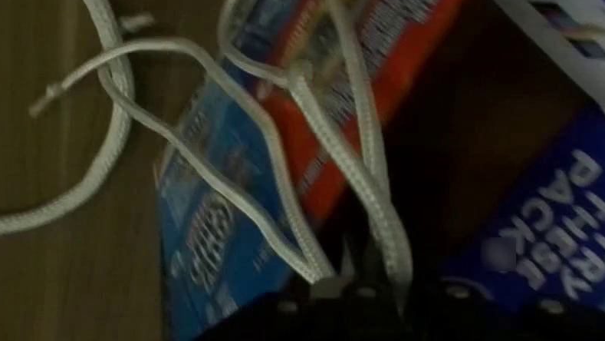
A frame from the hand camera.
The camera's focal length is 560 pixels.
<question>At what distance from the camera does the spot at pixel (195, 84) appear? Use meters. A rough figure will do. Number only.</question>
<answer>0.42</answer>
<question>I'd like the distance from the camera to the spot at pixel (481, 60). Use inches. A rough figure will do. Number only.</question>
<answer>16</answer>
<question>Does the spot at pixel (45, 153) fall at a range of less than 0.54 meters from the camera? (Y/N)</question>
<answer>Y.</answer>
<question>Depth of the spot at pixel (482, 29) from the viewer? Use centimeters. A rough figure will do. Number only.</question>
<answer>41</answer>
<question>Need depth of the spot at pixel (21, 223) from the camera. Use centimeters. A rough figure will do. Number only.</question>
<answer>44</answer>
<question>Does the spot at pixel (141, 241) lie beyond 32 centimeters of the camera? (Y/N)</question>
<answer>Y.</answer>
